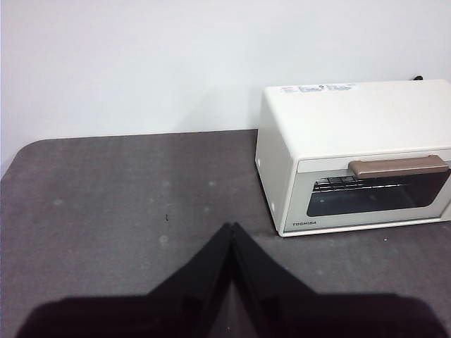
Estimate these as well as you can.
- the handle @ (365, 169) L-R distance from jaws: 184 mm right
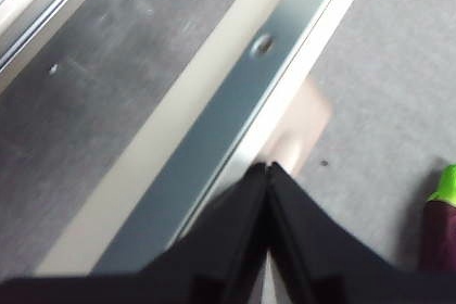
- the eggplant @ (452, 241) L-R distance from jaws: 103 mm right
